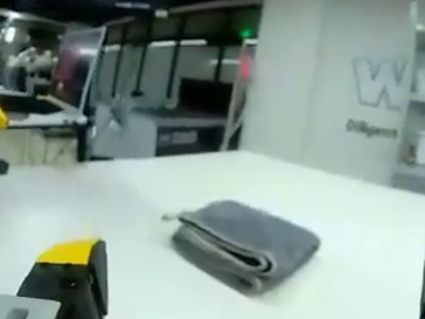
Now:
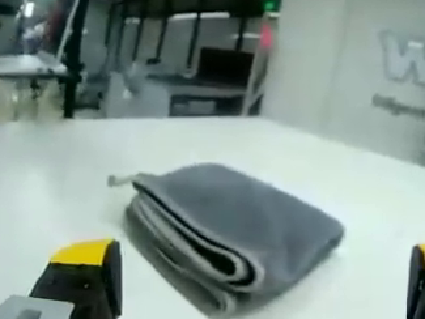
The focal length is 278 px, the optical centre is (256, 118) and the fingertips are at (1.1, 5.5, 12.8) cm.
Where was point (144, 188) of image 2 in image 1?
[188, 221]
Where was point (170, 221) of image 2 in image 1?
[211, 240]
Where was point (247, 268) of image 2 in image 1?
[267, 262]
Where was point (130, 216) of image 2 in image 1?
[177, 239]
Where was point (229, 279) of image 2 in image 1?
[258, 269]
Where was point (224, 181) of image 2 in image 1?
[238, 211]
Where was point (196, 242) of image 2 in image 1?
[232, 250]
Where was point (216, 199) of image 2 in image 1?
[237, 223]
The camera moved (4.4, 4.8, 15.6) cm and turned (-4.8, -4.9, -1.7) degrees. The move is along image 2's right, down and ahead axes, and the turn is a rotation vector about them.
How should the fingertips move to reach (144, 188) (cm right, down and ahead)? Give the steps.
Same point in image 1: (188, 221)
Lens distortion: large, but it has little effect on this depth
With the camera's turn undone = (188, 221) rotated by (4.8, 4.9, 1.7) degrees = (212, 192)
Parallax in x = 212 - 144 = 68 px
Pixels from centre = 212 - 256 = -44 px
Depth = (focal length * move right - pixels from centre * move ahead) / parallax = (278 * 4.4 - (-44) * 15.6) / 68 = (1223.2 - (-686.4)) / 68 = 1909.6 / 68 = 28.1 cm
Right of the camera ~ -12.3 cm
Down from the camera ~ 7.7 cm
From the fingertips = (right, down, depth) - fingertips = (-12.3, 7.7, 28.1) - (1.1, 5.5, 12.8) = (-13.4, 2.2, 15.3) cm
Would the fingertips close on that exact spot? no
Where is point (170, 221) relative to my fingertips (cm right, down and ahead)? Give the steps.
Same point in image 1: (211, 240)
Lens distortion: large, but it has little effect on this depth
With the camera's turn undone = (211, 240) rotated by (4.8, 4.9, 1.7) degrees = (233, 211)
Parallax in x = 233 - 170 = 63 px
Pixels from centre = 233 - 256 = -23 px
Depth = (focal length * move right - pixels from centre * move ahead) / parallax = (278 * 4.4 - (-23) * 15.6) / 63 = (1223.2 - (-358.8)) / 63 = 1582 / 63 = 25.1 cm
Right of the camera ~ -8.4 cm
Down from the camera ~ 10.1 cm
From the fingertips = (right, down, depth) - fingertips = (-8.4, 10.1, 25.1) - (1.1, 5.5, 12.8) = (-9.5, 4.6, 12.3) cm
Would the fingertips close on that exact spot? no
